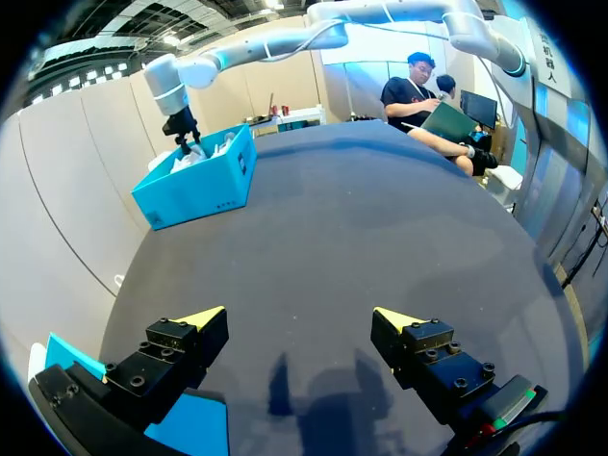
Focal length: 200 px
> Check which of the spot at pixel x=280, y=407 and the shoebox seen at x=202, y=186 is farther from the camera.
shoebox seen at x=202, y=186
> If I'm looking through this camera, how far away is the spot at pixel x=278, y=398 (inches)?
6.7
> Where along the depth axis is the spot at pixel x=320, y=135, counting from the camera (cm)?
82.9
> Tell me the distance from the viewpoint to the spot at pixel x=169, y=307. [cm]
28.0
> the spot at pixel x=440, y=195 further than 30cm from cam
yes
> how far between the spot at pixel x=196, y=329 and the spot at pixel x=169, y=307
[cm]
29.4
